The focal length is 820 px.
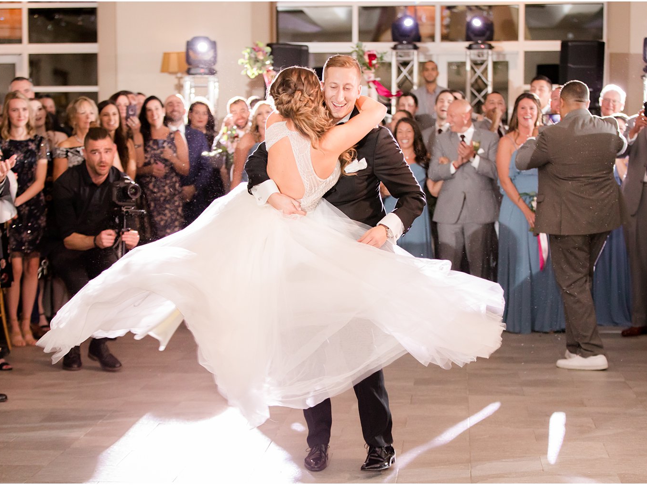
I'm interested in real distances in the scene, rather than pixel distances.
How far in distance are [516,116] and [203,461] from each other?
3579 mm

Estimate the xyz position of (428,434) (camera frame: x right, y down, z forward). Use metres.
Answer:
(0.45, 0.83, 3.50)

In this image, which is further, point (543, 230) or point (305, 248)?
point (543, 230)

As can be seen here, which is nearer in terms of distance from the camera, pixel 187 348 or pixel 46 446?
pixel 46 446

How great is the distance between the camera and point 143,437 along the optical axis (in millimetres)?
3524

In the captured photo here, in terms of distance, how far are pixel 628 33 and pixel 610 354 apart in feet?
20.5

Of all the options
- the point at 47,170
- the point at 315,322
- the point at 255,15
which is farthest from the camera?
the point at 255,15

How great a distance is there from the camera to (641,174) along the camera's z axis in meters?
5.72

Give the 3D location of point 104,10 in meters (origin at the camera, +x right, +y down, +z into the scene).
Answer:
(-2.87, -3.05, 10.73)

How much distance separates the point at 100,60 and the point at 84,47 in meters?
0.46

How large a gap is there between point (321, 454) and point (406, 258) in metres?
0.82

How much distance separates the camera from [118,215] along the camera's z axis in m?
4.72

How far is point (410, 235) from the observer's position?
20.2 ft

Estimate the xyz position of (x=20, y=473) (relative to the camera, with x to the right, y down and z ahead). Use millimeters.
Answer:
(-1150, 878, 3113)

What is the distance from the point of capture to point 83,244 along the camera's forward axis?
4.76m

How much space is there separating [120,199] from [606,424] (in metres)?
2.80

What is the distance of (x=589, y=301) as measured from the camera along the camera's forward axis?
4755 mm

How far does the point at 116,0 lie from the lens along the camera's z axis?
35.5 ft

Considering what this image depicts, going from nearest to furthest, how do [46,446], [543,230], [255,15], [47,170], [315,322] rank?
1. [315,322]
2. [46,446]
3. [543,230]
4. [47,170]
5. [255,15]

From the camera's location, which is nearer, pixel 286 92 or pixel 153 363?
pixel 286 92

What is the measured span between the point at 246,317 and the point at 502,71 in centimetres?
869

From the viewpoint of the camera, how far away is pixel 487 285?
299 cm

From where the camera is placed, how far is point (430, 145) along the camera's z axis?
639 centimetres
